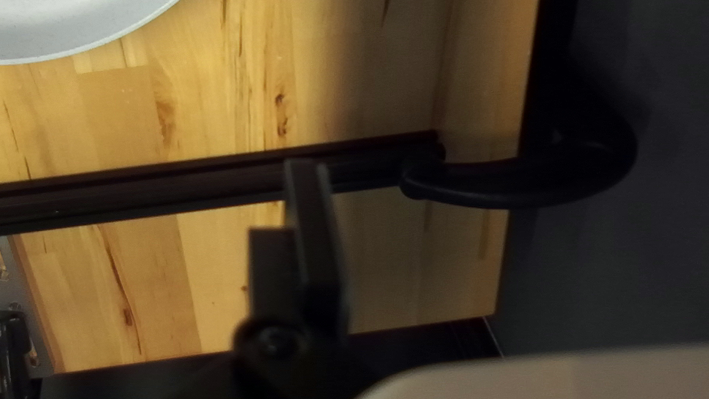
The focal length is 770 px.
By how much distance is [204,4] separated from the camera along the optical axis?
13.88 inches

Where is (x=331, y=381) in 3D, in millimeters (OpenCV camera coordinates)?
(-3, 23, 96)

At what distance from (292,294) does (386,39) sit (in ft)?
0.949

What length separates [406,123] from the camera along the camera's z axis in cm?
41.9

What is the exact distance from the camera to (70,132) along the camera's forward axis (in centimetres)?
37.5

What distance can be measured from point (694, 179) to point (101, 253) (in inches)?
12.60

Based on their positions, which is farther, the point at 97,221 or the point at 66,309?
the point at 66,309

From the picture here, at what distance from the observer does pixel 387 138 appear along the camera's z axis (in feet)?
1.380

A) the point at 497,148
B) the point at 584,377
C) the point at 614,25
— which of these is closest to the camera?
the point at 584,377

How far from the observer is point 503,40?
15.78 inches

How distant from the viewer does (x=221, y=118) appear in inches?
15.41

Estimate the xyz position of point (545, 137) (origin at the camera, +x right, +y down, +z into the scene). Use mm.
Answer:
(103, -34, 451)

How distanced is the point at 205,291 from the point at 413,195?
145 millimetres

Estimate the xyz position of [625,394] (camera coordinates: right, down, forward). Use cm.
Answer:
(2.5, 1.9, 7.9)

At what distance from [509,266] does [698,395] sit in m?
0.558

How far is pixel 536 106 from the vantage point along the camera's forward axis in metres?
0.454

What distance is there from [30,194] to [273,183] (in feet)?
0.416

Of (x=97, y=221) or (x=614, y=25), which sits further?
(x=614, y=25)

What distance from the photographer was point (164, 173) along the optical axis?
1.308 feet

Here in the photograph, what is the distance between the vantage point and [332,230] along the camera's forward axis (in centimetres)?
12.2

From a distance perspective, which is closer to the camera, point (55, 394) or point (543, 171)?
point (543, 171)

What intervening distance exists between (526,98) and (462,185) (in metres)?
0.080

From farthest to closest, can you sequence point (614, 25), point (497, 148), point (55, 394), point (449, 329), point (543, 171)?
point (55, 394) → point (449, 329) → point (614, 25) → point (497, 148) → point (543, 171)
